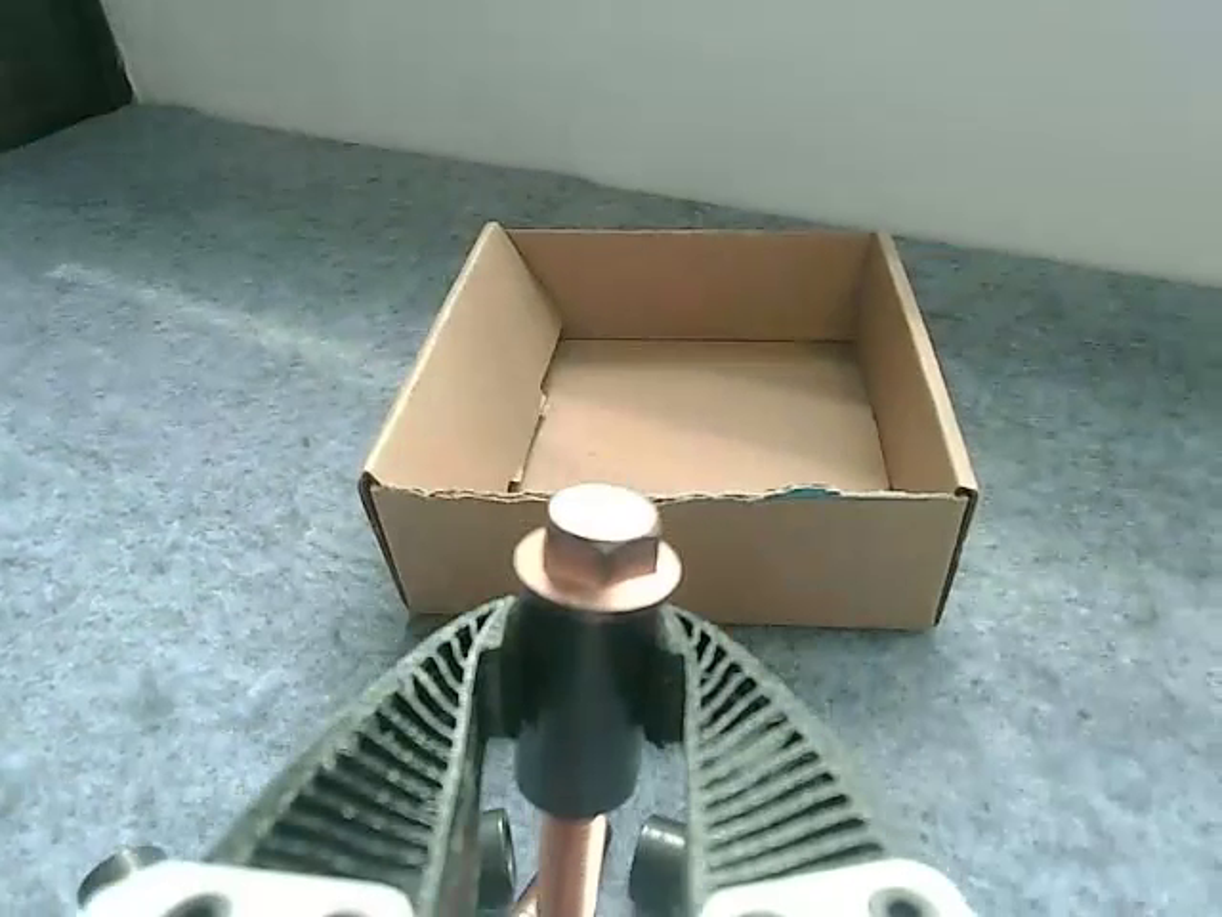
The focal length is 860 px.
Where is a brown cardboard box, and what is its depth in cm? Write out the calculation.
Location: (800, 556)
Endpoints: (390, 414), (961, 433)
Size in pixels = √((961 − 390)² + (433 − 414)²) = 571 px
Real size ≈ 15.5 cm
Depth = focal length × real size / size in pixels = 860 × 15.5 / 571 = 23.3 cm
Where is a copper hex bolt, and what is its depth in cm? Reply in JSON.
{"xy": [594, 553], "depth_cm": 10.3}
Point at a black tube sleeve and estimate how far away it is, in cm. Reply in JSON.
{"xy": [579, 728], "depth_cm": 11.1}
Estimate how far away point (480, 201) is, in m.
0.489
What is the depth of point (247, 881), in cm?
7.1
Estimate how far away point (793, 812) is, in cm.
8.5
